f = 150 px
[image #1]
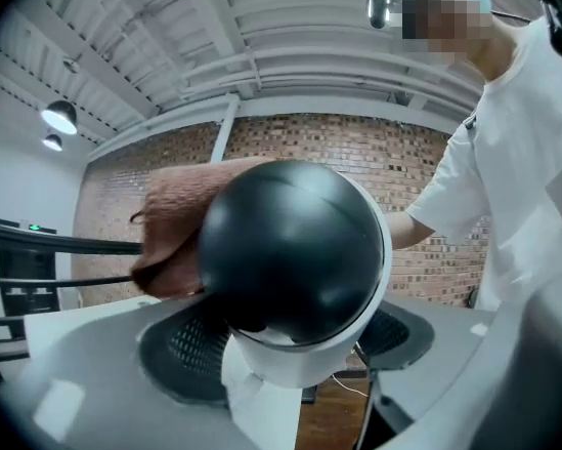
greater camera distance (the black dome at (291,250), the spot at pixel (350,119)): the spot at pixel (350,119)
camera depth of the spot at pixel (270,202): 7.7 centimeters
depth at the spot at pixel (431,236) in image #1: 95.7 centimeters
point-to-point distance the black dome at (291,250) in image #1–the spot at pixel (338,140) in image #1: 146.2 centimeters
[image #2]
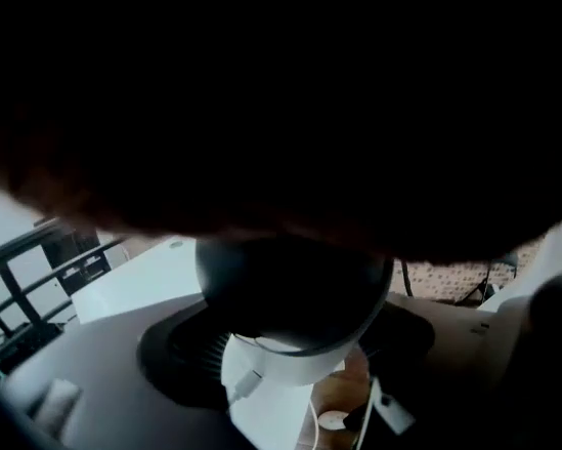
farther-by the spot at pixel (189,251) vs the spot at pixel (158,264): 10.8 centimeters
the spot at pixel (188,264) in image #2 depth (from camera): 57.4 centimeters
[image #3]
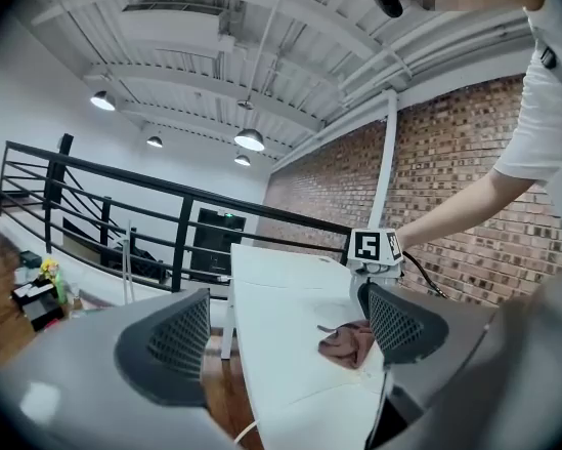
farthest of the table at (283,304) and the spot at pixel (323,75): the spot at pixel (323,75)
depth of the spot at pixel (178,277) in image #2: 50.6 centimeters
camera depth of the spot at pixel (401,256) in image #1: 100.4 centimeters
